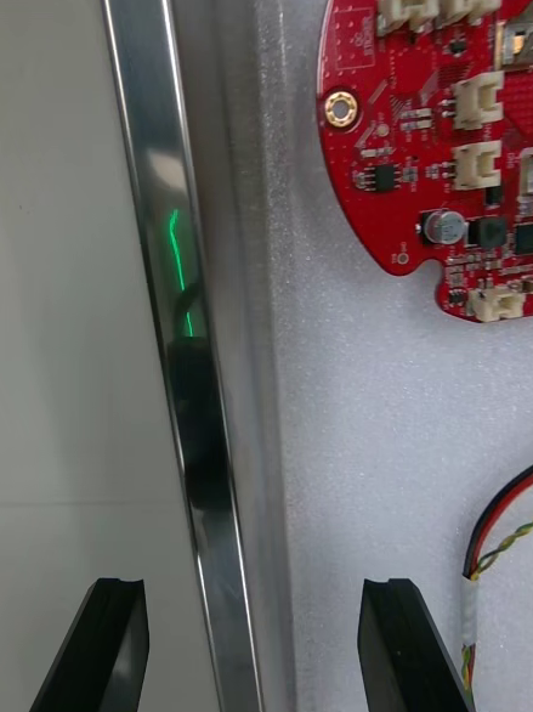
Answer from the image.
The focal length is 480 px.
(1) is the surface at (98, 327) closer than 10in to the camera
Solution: yes
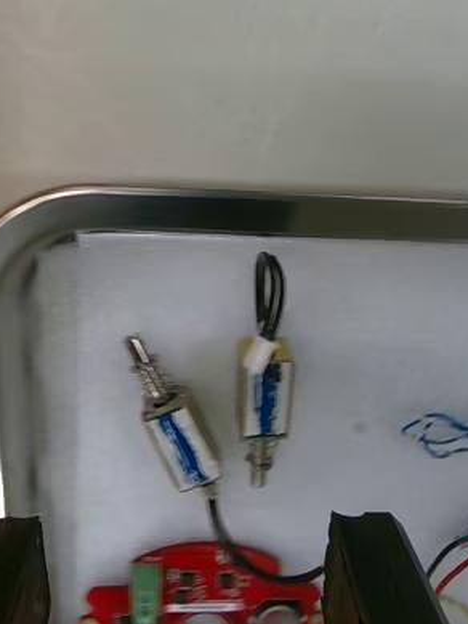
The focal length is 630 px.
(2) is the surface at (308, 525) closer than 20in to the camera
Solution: yes
